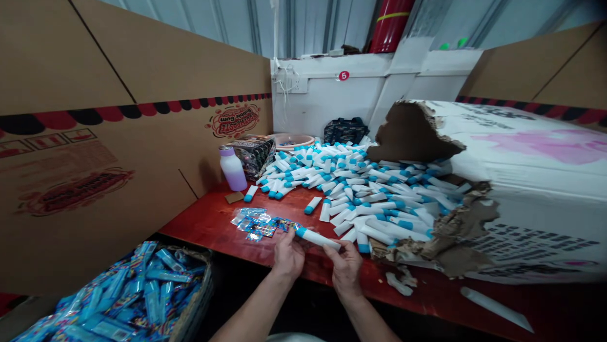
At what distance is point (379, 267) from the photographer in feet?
1.295

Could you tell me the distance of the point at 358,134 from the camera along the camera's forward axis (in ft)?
2.725

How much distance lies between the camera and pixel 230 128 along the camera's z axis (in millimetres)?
631

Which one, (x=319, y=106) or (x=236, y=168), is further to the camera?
(x=319, y=106)

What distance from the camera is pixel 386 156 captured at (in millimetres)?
738

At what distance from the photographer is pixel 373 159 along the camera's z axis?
0.776 meters

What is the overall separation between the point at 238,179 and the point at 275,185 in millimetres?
148

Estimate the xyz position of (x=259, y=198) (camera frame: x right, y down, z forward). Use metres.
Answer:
(-0.174, 0.139, 0.588)

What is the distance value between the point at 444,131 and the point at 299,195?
0.475 meters

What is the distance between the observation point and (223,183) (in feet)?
2.162

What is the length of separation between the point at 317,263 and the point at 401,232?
0.765ft

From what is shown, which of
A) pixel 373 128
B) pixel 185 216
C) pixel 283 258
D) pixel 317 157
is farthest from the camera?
pixel 373 128

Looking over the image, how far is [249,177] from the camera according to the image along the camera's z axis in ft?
2.211

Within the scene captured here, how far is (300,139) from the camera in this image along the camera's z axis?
102.1 cm

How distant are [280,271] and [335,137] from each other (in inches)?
30.93

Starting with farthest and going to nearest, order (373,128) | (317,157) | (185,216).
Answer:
(373,128) > (317,157) > (185,216)

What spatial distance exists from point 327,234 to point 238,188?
1.301 ft

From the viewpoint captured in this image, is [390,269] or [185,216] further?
[185,216]

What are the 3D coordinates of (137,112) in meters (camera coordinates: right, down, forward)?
(-0.368, -0.172, 0.315)

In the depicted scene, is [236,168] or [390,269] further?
[236,168]

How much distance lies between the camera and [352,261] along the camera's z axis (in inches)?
12.10

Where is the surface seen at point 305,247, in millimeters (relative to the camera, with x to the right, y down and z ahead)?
(3, 245, 372)

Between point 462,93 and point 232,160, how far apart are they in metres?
1.015
